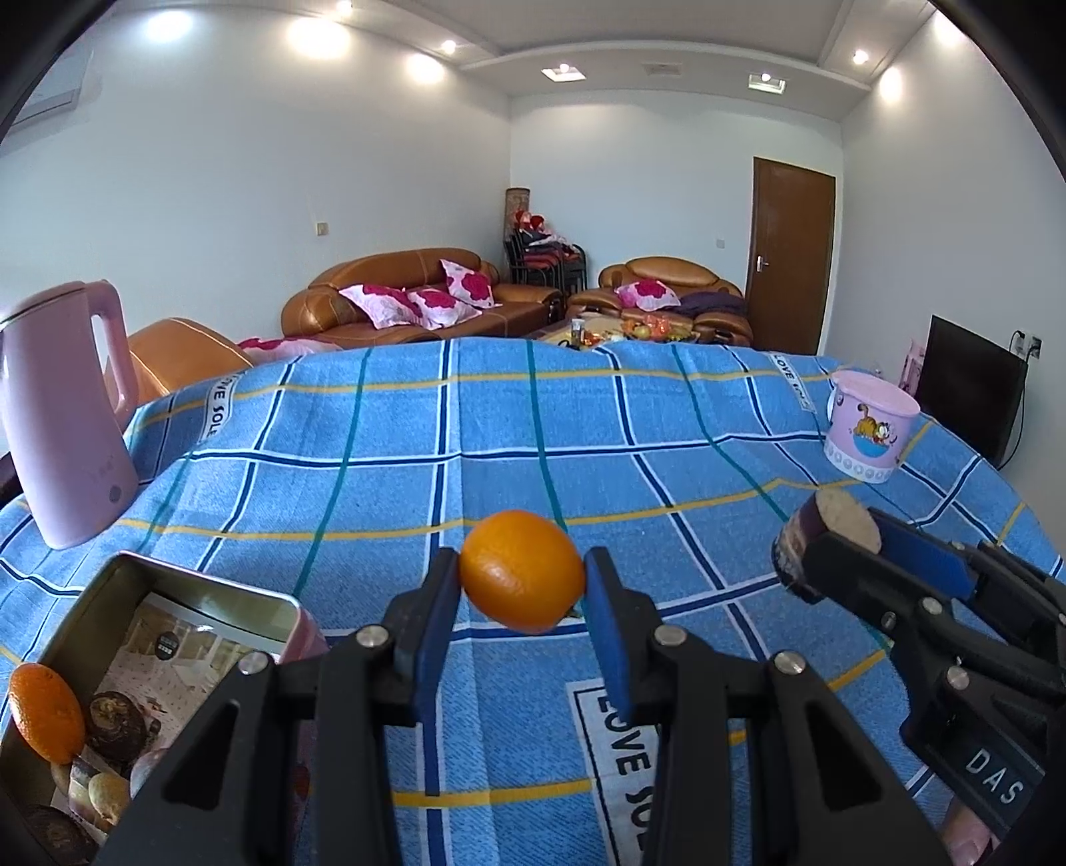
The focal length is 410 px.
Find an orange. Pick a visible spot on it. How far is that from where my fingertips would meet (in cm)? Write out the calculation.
Where the fingertips would meet: at (520, 562), depth ~ 13.1 cm
Orange: at (522, 569), depth ~ 10.9 cm
Forward = object depth - fingertip depth = 10.9 - 13.1 = -2.2 cm
Right of the fingertips ~ 0.0 cm
Down from the fingertips ~ -0.4 cm
Straight-line distance = sqrt(forward**2 + right**2 + down**2) = sqrt((-2.2)**2 + 0.0**2 + (-0.4)**2) = 2.2 cm
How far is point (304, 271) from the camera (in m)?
2.135
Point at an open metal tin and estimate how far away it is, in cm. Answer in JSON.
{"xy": [200, 593], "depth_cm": 14.8}
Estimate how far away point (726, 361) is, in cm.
38.7
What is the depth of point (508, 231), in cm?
383.9
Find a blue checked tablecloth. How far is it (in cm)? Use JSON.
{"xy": [400, 480], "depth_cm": 28.8}
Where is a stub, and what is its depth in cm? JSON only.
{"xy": [844, 517], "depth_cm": 10.1}
